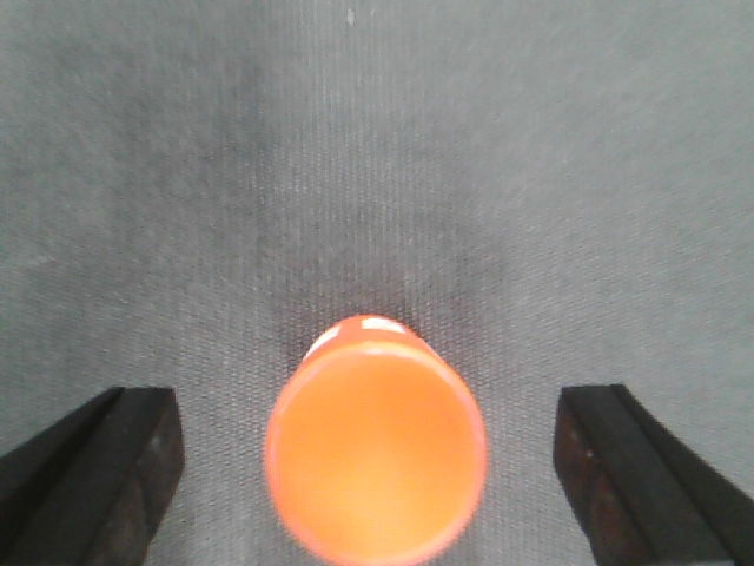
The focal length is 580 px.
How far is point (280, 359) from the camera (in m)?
0.19
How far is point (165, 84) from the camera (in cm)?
19.7
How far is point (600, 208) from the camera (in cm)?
19.6
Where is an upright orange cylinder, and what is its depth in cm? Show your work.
Position in the image: (377, 466)
Edge pixels: (293, 537), (453, 368)
Apparent span = sqrt((453 - 293)**2 + (537 - 368)**2) = 233 px
True span ~ 4.6 cm
Distance = focal length * true span / apparent span = 580 * 4.6 / 233 = 11.5 cm
